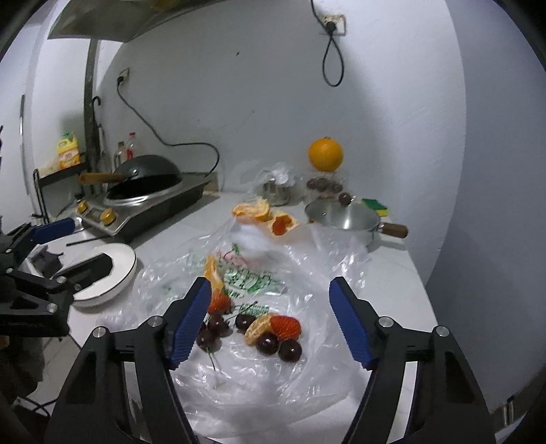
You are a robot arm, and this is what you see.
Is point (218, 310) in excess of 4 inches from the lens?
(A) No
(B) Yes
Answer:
(B)
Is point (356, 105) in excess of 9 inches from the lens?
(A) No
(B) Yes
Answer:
(B)
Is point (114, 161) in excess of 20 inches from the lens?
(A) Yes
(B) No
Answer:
(A)
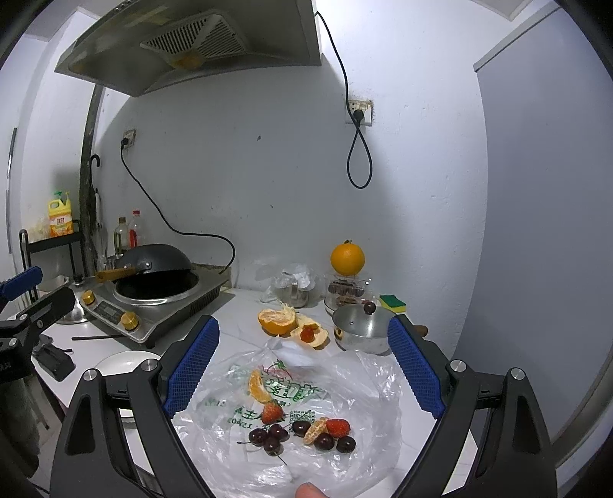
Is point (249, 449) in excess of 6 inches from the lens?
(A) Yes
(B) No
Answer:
(A)
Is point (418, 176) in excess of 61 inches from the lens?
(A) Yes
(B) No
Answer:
(B)
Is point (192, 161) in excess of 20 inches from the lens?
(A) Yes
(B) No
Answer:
(A)
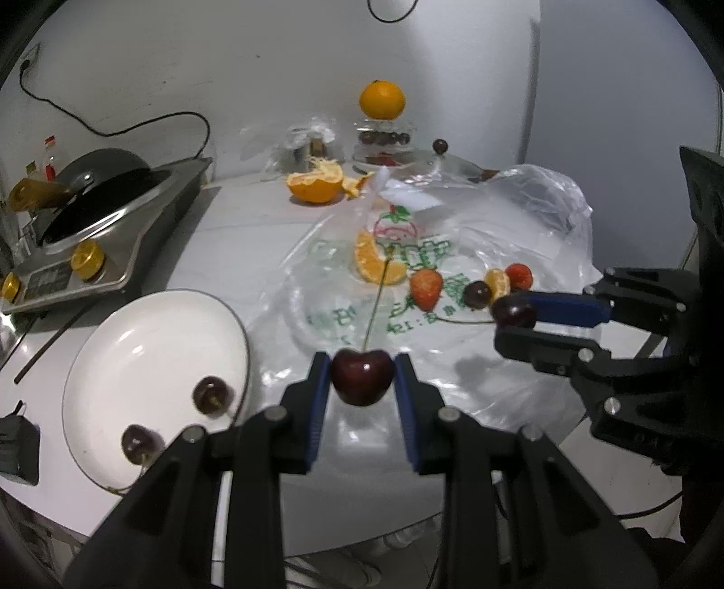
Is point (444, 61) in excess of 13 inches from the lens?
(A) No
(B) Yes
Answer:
(B)
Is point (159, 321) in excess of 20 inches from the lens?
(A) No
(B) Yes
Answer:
(A)
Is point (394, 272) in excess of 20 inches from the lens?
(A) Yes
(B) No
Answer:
(B)
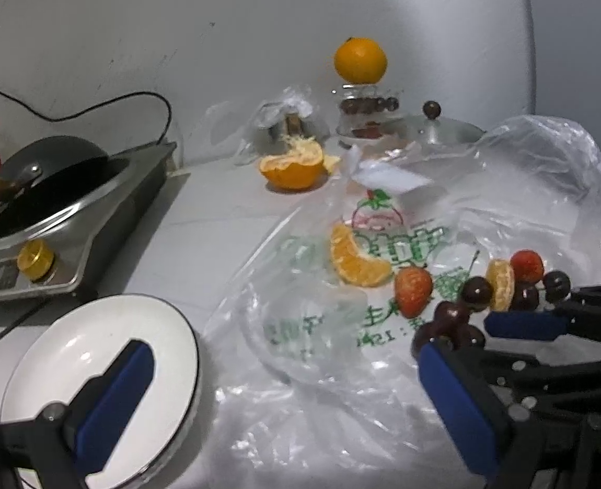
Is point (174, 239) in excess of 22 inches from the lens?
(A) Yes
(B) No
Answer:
(B)
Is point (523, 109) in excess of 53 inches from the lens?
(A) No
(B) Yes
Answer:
(A)
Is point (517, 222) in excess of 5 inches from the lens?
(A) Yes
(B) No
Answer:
(A)
